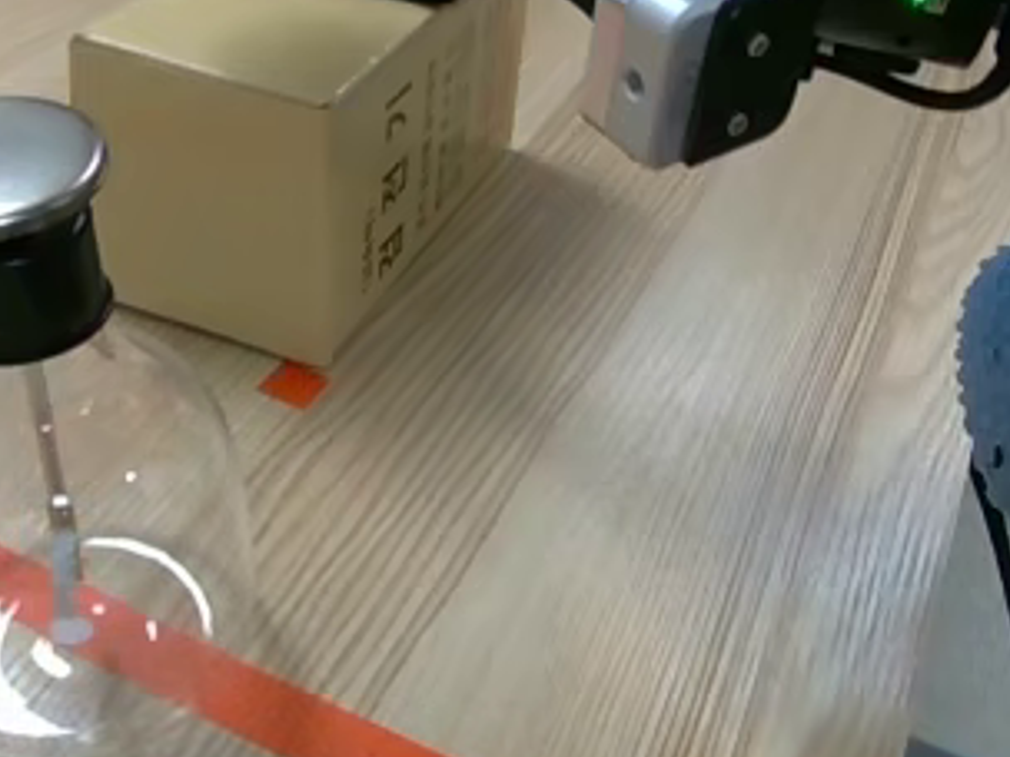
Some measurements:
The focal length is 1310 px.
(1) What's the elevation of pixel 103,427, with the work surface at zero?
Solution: Approximately 9.0 cm.
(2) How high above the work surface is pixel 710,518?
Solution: Approximately 0.0 cm.
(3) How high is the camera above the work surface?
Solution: Approximately 28.8 cm.
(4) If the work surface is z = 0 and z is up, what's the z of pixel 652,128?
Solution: Approximately 14.9 cm.
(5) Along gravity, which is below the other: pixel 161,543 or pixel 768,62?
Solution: Pixel 161,543.
